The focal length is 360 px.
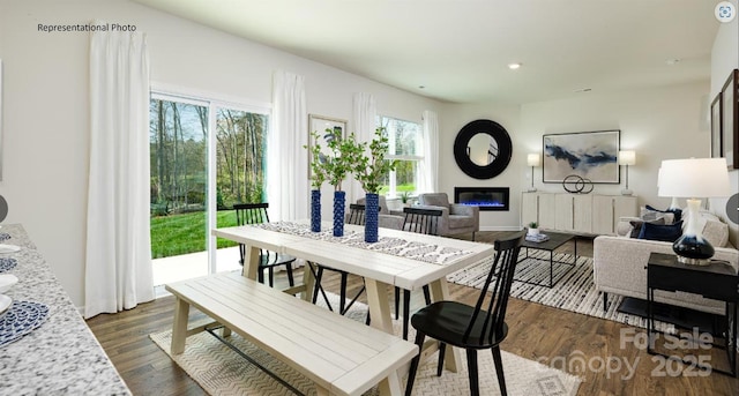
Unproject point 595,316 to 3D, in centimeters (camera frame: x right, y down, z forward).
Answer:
(188, 99, 302)

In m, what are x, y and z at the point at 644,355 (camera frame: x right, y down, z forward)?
(1.83, 1.04, 2.41)

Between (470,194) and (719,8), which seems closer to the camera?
(719,8)

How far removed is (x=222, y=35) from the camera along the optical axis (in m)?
3.81

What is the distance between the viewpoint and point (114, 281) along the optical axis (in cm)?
306

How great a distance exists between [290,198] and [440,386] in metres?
2.92

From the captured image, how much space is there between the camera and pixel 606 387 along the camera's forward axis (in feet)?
6.72

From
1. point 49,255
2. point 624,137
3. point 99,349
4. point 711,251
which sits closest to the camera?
point 99,349

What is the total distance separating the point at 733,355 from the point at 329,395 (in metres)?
2.38

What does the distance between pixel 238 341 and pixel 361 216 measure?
156 cm

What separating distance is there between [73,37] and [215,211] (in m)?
1.89

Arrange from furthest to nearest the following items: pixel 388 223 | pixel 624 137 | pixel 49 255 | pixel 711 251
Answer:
pixel 624 137 → pixel 388 223 → pixel 49 255 → pixel 711 251

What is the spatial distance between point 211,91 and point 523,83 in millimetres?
4644

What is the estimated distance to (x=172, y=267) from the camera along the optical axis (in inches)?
146

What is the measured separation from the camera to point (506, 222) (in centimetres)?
780

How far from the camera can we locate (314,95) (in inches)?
189

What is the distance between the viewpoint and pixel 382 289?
1.89 meters

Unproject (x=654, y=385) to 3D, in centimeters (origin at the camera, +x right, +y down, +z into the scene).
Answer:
(162, 107, 207)

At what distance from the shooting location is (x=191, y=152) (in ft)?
12.3

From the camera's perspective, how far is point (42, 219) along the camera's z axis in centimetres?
281

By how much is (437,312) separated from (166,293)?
2.85 meters

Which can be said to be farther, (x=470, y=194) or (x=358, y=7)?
(x=470, y=194)

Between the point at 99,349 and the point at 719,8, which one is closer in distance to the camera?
the point at 99,349
